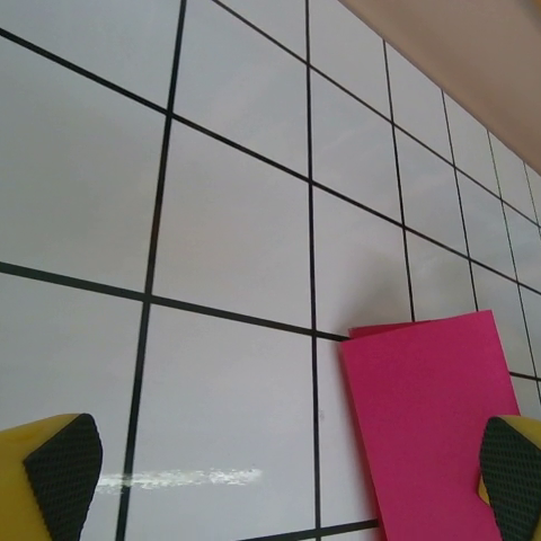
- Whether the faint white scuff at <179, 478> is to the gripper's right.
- No
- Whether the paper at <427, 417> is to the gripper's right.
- Yes
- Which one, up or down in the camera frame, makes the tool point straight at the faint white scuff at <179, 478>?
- Down
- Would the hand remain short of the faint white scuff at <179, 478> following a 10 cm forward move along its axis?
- No
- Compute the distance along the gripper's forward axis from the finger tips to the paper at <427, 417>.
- 11.9 cm
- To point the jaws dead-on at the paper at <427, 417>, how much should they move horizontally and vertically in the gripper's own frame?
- Right by 7.8 cm, down by 11.1 cm
